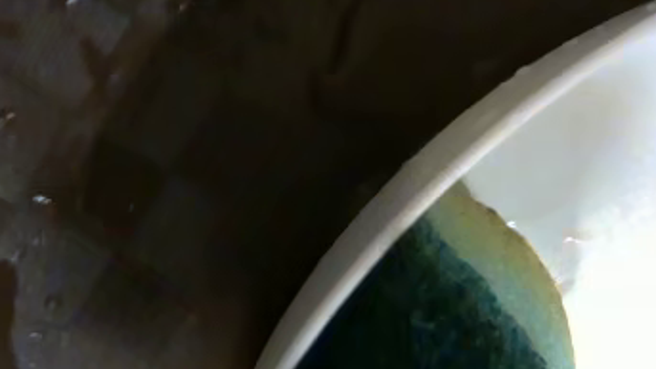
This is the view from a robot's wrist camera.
the surface at <479, 174> depth from viewpoint	8 cm
the surface at <415, 266> camera distance	7 cm
camera range to the surface at <218, 188>	8 cm
camera range to the surface at <461, 142>	8 cm
distance from camera to the surface at <622, 186>	9 cm
camera depth of the surface at <632, 207>	10 cm
the surface at <628, 241> depth estimate	10 cm
